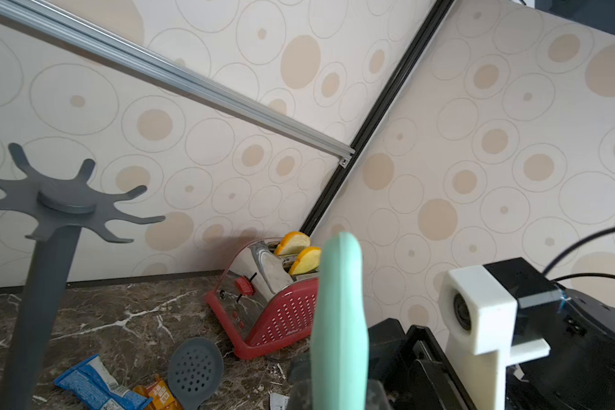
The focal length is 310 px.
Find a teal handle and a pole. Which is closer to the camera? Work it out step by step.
Teal handle: at (340, 337), depth ≈ 7.0 cm
Pole: at (53, 252), depth ≈ 18.3 cm
Depths: 7.0 < 18.3
Answer: teal handle
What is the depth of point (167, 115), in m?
0.560
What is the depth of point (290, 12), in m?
0.588
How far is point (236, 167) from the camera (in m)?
0.728
